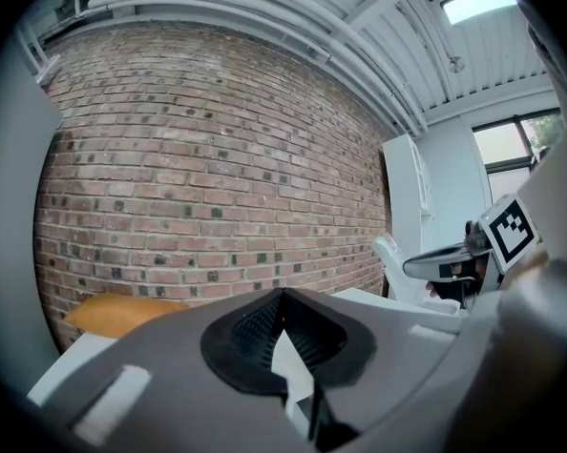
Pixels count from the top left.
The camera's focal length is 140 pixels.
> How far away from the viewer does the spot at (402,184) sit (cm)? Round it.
roughly 99 centimeters
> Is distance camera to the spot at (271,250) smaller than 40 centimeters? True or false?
false
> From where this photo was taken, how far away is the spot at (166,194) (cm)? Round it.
roughly 42 centimeters
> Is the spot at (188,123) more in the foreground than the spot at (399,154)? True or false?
true
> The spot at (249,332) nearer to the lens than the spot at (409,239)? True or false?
true
